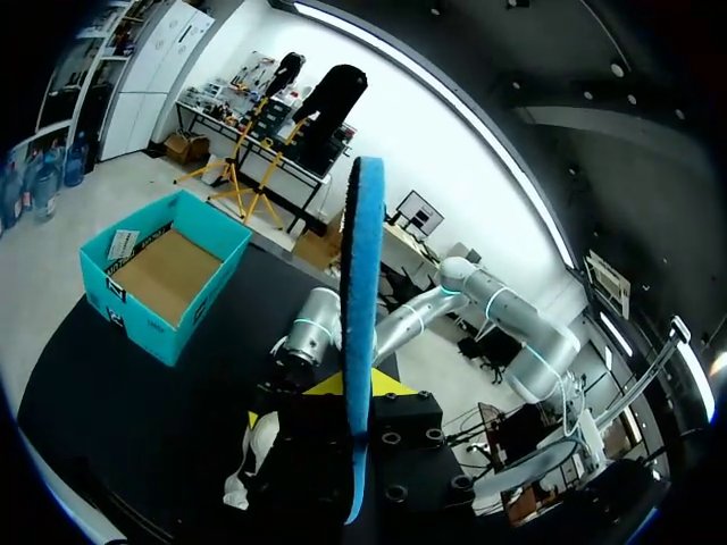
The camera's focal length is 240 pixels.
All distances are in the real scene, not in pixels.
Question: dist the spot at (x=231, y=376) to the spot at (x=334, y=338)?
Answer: Approximately 0.27 meters.

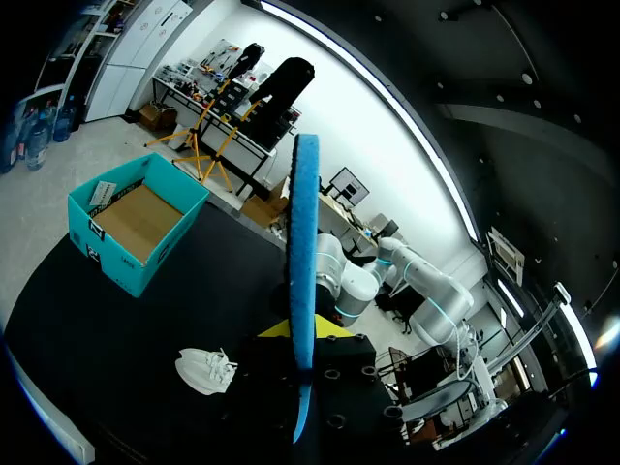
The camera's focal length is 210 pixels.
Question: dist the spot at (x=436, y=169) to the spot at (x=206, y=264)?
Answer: Approximately 3.88 meters.

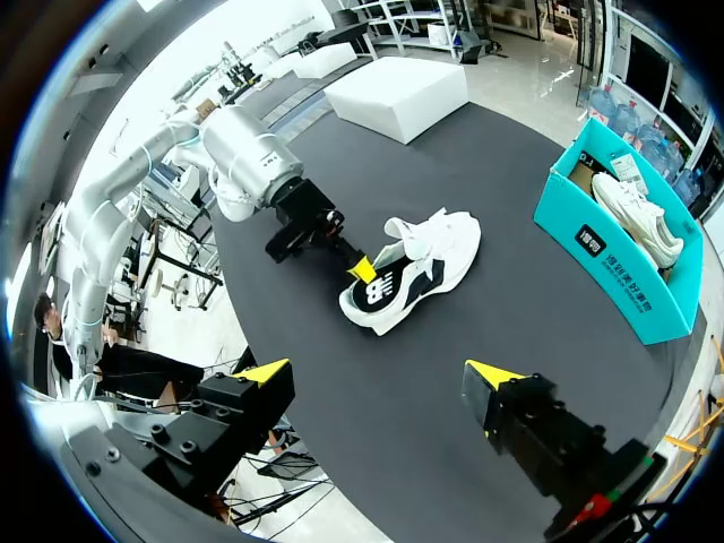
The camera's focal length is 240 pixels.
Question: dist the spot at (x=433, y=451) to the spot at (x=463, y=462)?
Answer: Approximately 0.06 meters.

